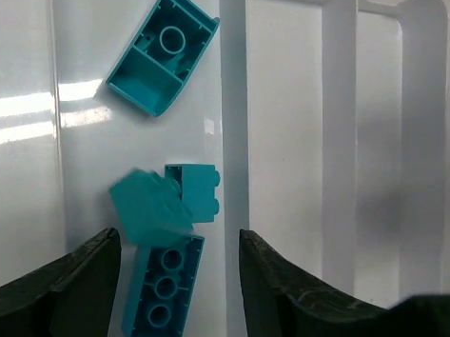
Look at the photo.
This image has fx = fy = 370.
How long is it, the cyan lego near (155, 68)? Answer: 59mm
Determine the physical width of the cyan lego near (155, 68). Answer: 31mm
